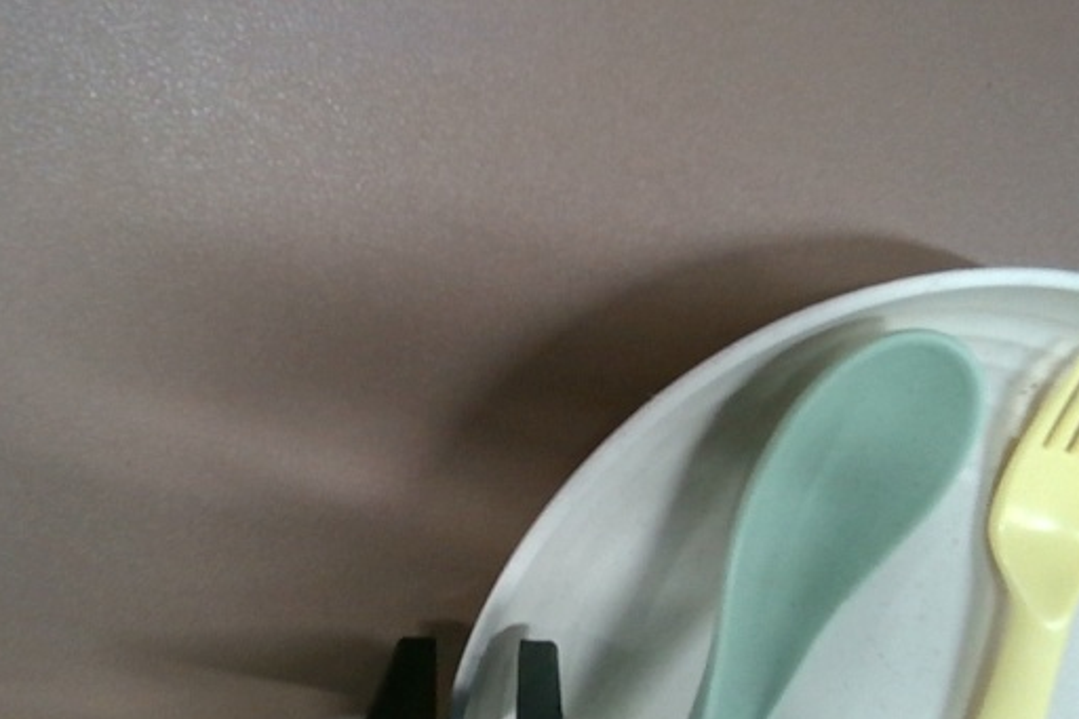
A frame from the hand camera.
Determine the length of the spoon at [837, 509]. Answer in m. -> 0.077 metres
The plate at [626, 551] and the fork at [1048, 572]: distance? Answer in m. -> 0.092 metres
